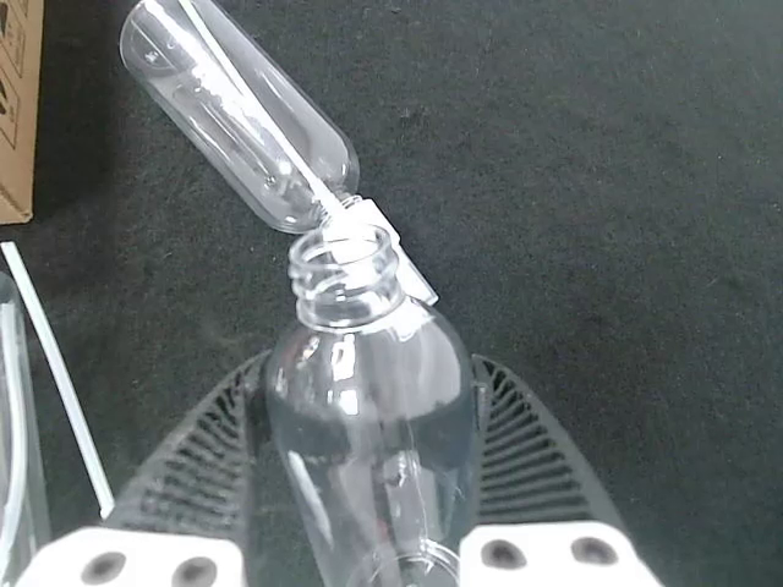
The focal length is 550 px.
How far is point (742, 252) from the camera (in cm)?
21.6
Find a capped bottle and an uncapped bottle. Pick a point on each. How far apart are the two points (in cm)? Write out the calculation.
Capped bottle: at (239, 110), depth ~ 19.0 cm
Uncapped bottle: at (368, 465), depth ~ 11.4 cm
Offset in the image plane ~ 10.8 cm
Depth offset = 19.0 - 11.4 = 7.6 cm
Straight-line distance = sqrt(offset in the image plane**2 + depth offset**2) = sqrt(10.8**2 + 7.6**2) = 13.2 cm
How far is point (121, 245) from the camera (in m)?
0.191
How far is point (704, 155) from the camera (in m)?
0.232
